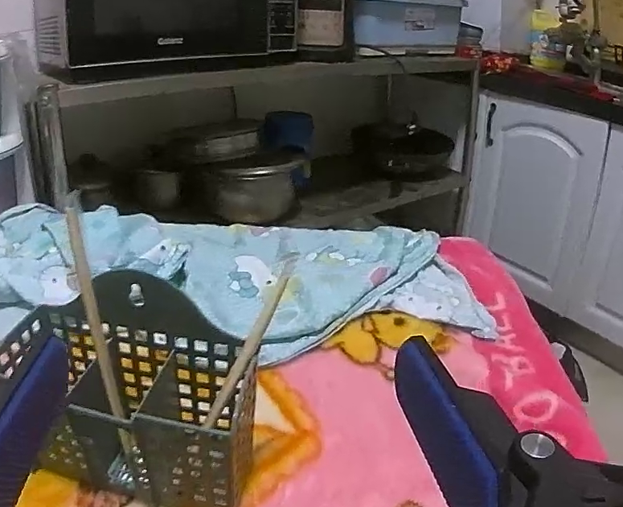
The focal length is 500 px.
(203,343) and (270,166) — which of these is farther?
(270,166)

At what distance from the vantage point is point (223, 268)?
0.575 metres

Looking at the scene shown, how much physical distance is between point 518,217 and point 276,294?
4.249ft

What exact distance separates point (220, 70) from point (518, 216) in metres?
0.999

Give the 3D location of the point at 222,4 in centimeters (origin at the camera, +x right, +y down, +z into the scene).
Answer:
(-15.1, -45.2, 80.7)

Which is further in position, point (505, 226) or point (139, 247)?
point (505, 226)

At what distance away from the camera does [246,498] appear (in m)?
0.340

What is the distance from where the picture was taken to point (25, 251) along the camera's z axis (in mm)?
568

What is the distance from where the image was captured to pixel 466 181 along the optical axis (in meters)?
1.485

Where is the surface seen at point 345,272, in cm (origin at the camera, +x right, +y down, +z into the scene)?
(4.1, 2.3, 59.7)

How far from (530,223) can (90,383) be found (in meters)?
1.361

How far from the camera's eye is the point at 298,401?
437mm

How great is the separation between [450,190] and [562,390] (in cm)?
107.1

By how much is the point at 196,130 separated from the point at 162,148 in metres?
0.092

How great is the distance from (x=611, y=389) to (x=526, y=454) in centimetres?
144.4

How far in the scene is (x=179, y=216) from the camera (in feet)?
3.587

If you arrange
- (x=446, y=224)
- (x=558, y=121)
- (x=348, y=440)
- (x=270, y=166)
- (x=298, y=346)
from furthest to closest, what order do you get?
(x=446, y=224), (x=558, y=121), (x=270, y=166), (x=298, y=346), (x=348, y=440)

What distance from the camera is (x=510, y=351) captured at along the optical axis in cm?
50.8

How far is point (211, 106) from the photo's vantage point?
1273mm

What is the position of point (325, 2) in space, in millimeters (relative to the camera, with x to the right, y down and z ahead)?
(44, -535, 969)

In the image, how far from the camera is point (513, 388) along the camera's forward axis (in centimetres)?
44.7

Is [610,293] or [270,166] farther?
[610,293]

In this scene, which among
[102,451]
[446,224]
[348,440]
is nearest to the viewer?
[102,451]
